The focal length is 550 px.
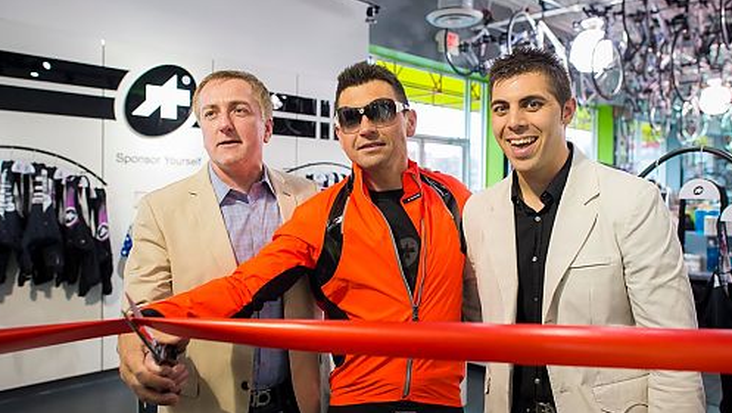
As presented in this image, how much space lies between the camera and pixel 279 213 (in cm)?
191

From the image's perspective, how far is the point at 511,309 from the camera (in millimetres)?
1513

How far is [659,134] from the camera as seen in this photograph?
10.5 metres

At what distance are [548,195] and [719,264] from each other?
5.77 feet

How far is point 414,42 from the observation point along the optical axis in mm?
9310

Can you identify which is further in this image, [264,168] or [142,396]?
[264,168]

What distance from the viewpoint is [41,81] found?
4.90 metres

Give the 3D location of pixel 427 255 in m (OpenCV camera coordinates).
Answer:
(0.19, 0.15, 1.63)

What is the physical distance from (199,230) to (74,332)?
637mm

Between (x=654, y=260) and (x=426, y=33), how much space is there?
8.78 metres

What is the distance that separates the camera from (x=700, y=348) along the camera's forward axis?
0.85m

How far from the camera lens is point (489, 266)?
5.20 ft

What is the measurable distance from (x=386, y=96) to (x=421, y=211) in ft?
1.23

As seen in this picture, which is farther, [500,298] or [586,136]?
[586,136]

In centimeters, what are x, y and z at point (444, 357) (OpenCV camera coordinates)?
(14, 27, 98)

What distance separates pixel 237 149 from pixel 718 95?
5.50m

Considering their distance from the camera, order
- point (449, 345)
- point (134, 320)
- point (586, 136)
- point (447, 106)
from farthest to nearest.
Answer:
point (586, 136)
point (447, 106)
point (134, 320)
point (449, 345)

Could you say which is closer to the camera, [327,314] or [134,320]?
[134,320]

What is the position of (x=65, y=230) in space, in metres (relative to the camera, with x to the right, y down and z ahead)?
(-2.66, 0.22, 4.93)

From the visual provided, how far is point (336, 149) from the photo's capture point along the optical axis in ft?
24.0

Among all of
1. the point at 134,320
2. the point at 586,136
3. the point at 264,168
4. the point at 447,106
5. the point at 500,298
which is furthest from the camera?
the point at 586,136

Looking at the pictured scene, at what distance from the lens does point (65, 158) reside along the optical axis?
501 cm

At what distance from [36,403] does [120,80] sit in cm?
296
